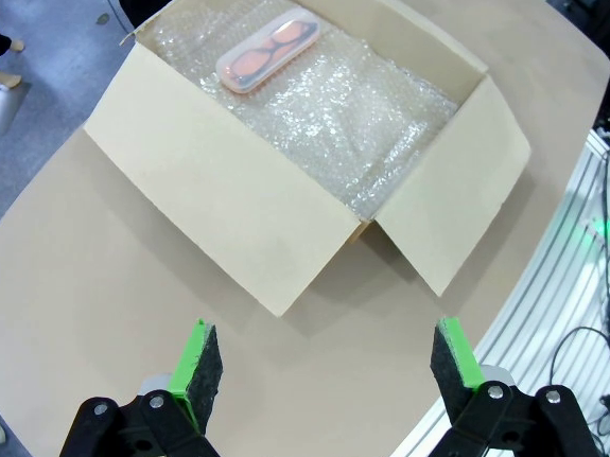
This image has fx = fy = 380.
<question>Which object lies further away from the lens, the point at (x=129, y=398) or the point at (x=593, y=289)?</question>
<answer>point at (x=593, y=289)</answer>
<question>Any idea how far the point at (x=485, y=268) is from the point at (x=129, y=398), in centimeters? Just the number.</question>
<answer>46.9</answer>
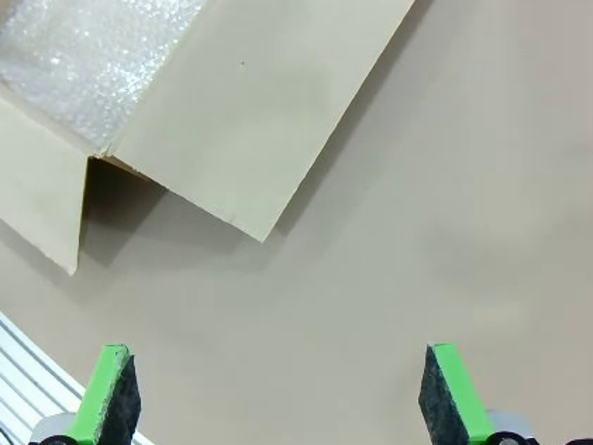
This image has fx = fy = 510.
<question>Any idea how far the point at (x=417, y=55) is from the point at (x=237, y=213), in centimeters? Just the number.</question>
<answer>20.4</answer>
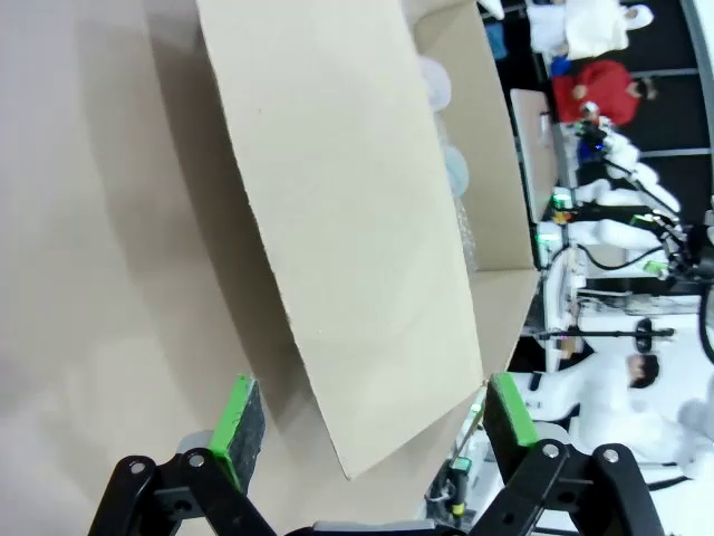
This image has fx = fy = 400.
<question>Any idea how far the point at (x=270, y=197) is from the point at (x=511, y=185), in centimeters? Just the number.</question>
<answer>36.7</answer>
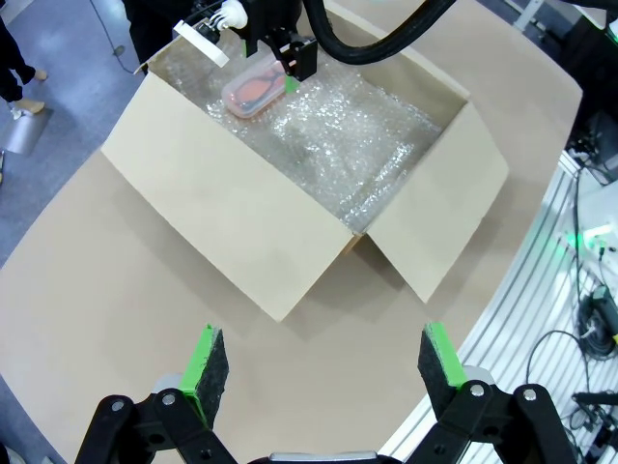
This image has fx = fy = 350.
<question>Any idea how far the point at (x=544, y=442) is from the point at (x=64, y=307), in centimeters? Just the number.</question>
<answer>53.3</answer>
